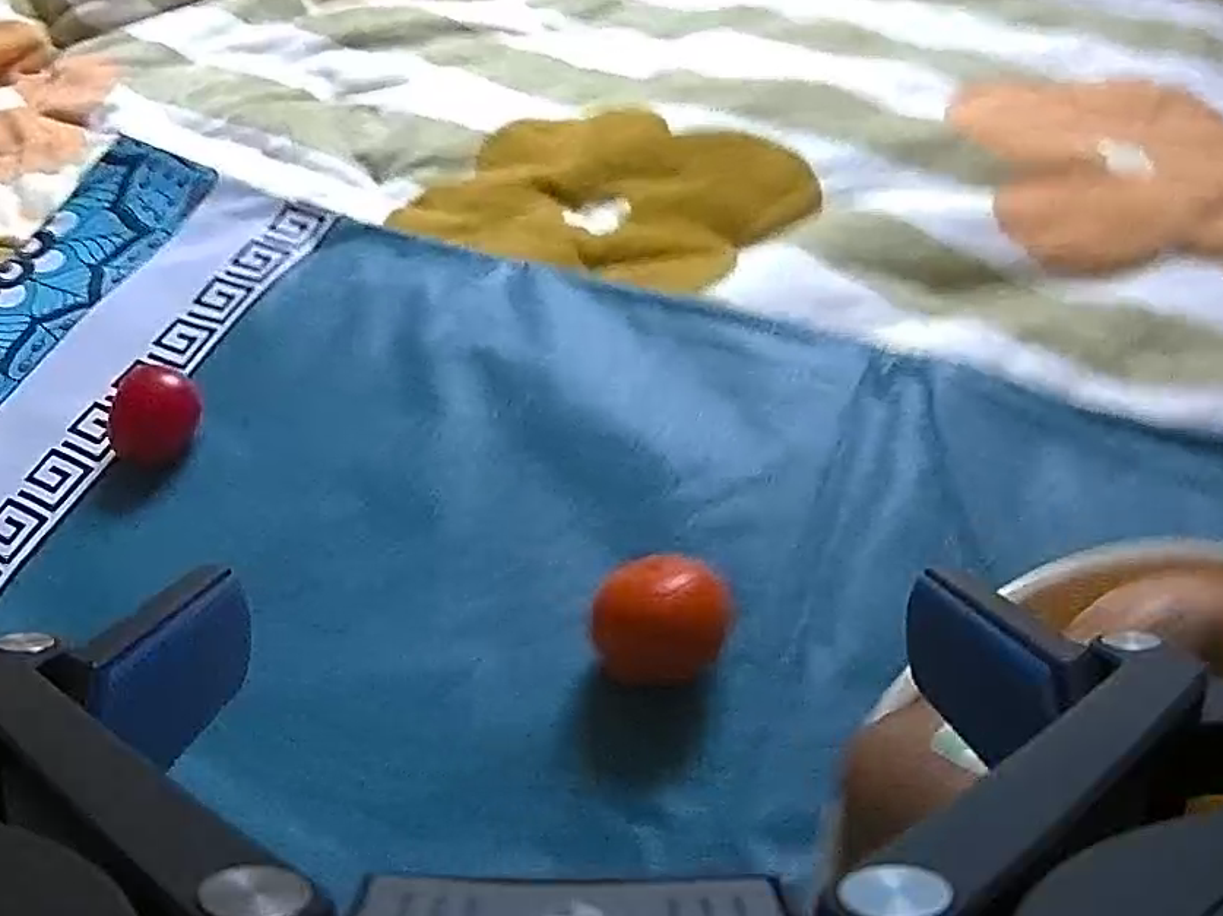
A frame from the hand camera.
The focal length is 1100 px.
Edge to edge, the round orange tangerine spans 1.4 inches.
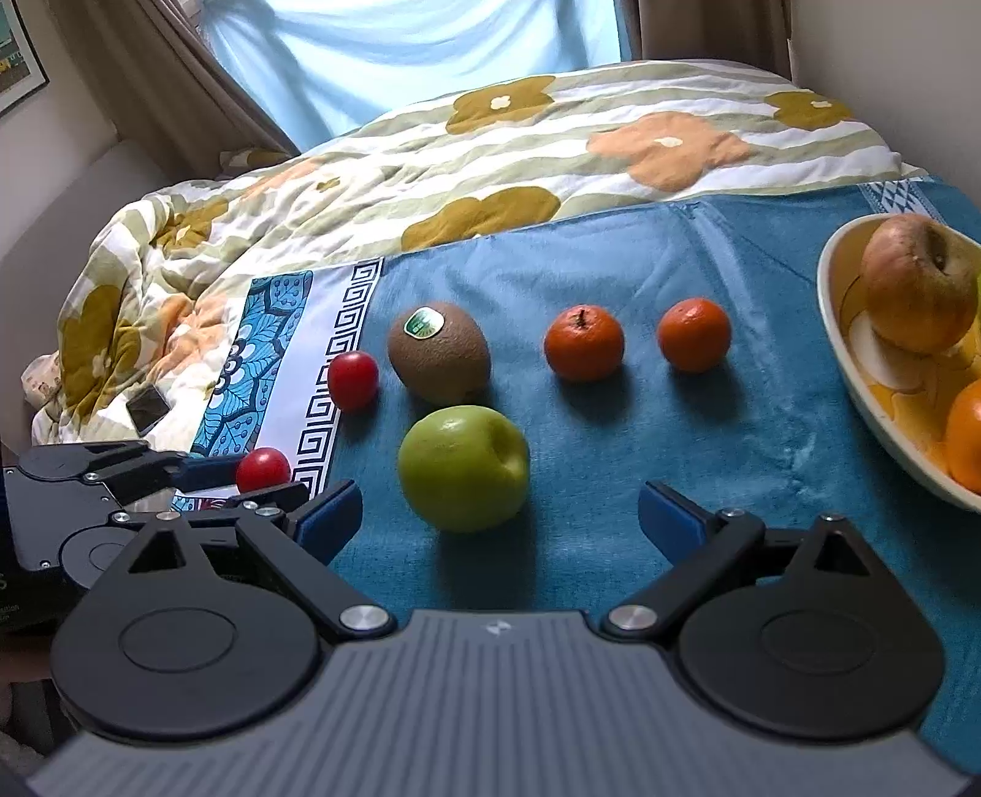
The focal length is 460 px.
Edge to edge, the green apple spans 2.0 inches.
